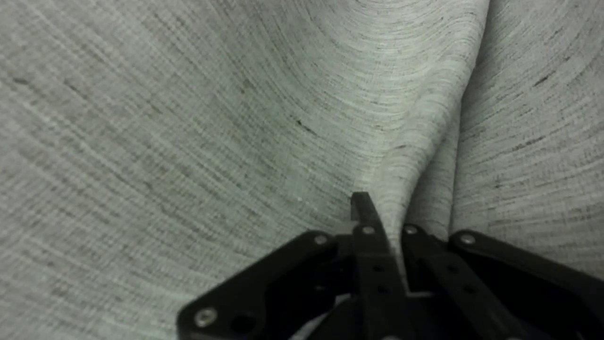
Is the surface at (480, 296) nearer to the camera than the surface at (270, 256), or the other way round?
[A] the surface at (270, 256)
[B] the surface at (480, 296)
[B]
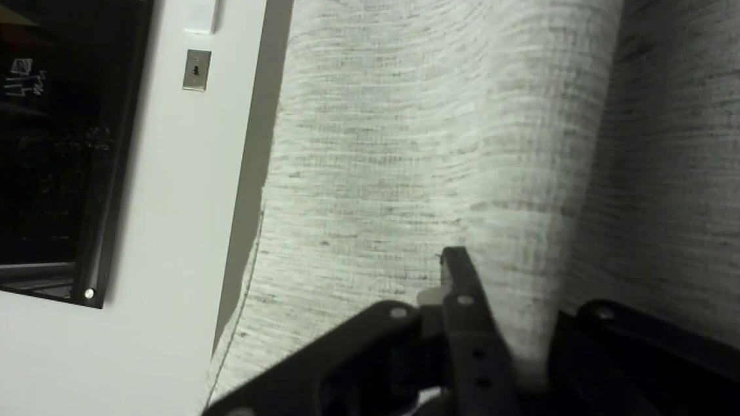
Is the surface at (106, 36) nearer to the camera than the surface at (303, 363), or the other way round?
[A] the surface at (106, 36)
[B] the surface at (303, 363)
[B]
